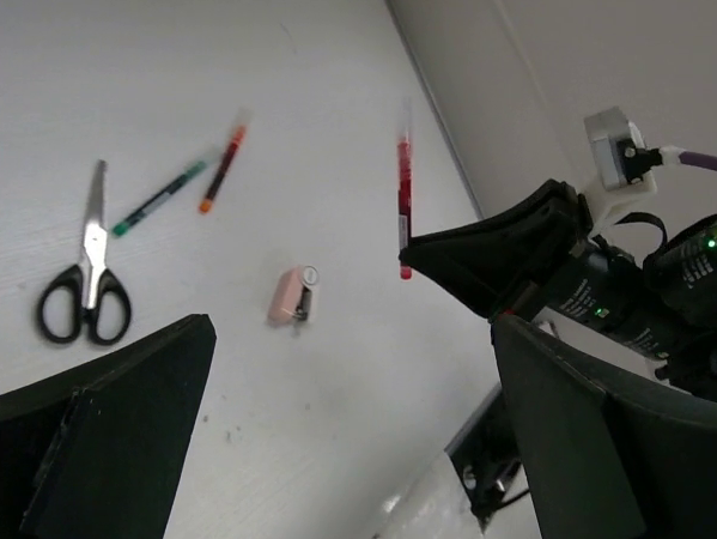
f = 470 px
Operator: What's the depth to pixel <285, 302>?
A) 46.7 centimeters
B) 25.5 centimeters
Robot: A)
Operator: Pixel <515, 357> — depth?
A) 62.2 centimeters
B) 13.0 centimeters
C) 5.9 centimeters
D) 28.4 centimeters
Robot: B)
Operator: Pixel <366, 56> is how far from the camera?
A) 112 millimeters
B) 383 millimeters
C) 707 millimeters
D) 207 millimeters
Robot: C)
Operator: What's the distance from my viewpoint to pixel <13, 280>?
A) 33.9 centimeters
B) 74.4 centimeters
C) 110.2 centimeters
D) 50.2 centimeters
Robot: A)
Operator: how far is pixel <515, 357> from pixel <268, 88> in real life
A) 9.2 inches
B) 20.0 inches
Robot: B)
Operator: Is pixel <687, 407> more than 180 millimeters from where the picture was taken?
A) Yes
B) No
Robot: B)
